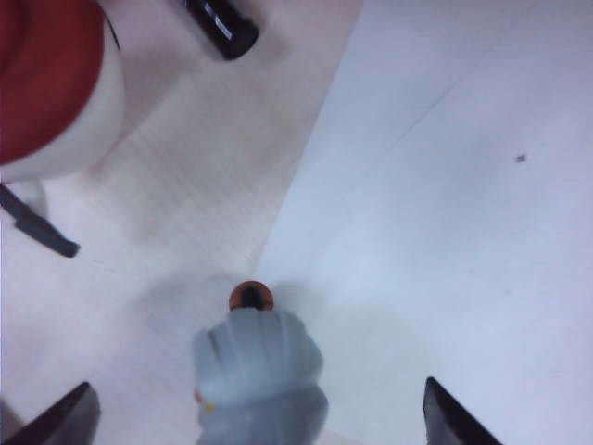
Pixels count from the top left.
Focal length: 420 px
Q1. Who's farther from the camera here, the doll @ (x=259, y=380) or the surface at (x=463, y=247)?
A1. It would be the surface at (x=463, y=247).

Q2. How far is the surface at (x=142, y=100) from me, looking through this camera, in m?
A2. Its depth is about 0.171 m.

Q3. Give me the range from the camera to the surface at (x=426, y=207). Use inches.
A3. Around 6.9 in.

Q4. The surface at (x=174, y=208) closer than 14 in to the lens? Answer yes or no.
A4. yes

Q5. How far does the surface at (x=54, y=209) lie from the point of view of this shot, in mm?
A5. The surface at (x=54, y=209) sits about 164 mm away.

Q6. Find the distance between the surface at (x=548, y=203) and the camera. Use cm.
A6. It's 17.8 cm away.

